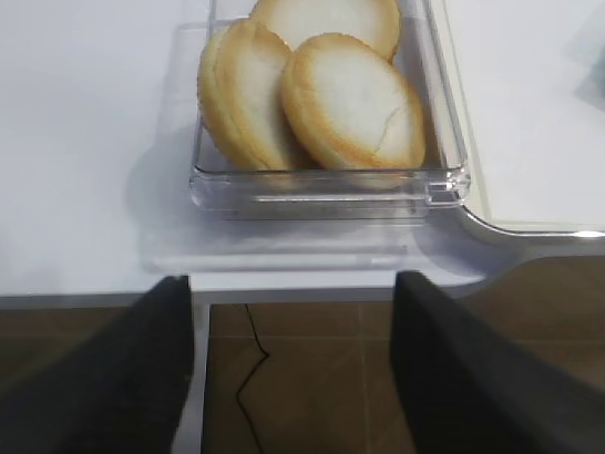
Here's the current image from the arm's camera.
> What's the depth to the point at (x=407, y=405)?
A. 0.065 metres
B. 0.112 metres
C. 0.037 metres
B.
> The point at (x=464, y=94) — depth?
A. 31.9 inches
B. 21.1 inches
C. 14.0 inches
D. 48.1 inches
C.
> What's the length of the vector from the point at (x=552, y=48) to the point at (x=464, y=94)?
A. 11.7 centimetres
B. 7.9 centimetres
B.
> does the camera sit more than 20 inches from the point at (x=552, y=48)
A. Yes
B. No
B.
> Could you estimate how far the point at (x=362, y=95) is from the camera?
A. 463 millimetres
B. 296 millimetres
B.
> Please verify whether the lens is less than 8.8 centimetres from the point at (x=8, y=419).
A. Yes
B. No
A.
